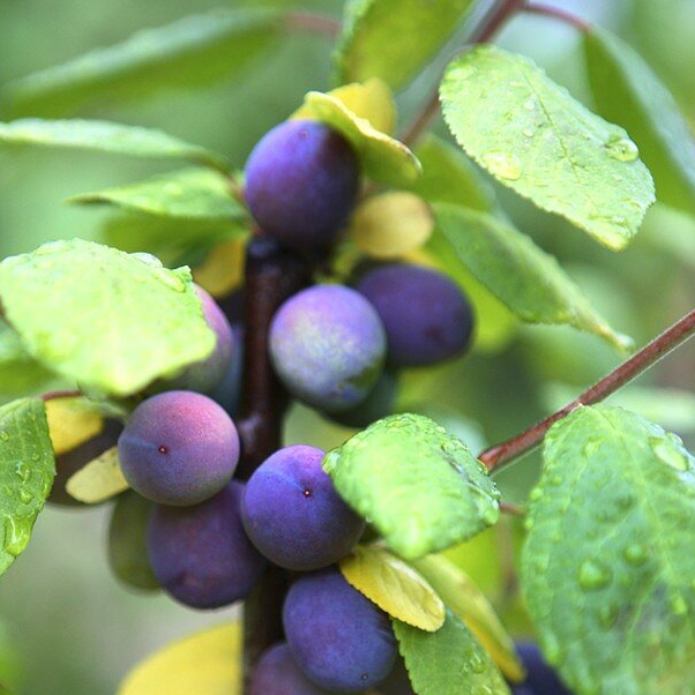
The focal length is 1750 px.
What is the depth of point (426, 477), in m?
0.312
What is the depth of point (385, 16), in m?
0.390
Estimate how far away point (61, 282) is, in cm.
30.9
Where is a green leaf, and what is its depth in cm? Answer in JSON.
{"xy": [77, 139], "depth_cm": 38.6}
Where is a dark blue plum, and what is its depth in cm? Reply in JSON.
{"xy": [301, 182], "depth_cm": 37.9}
